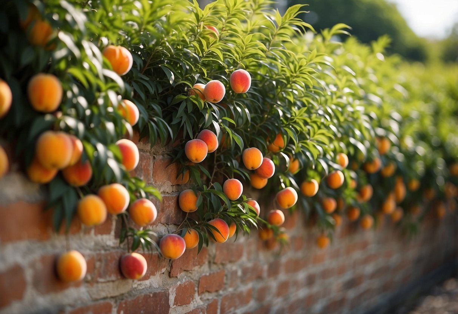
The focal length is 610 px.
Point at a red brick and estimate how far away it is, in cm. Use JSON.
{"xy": [188, 260], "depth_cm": 165.8}
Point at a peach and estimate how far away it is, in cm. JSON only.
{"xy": [45, 92], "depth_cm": 122.8}
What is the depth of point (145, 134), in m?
1.487
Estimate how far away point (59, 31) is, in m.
1.247
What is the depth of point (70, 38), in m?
1.242
